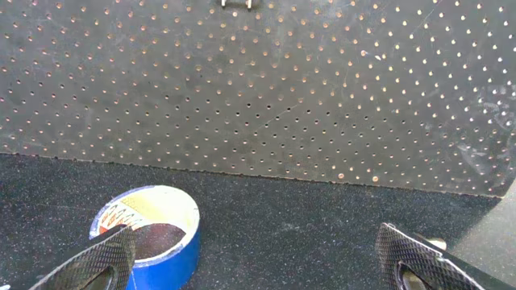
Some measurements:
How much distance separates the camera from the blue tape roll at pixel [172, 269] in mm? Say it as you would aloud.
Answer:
two hundred twelve millimetres
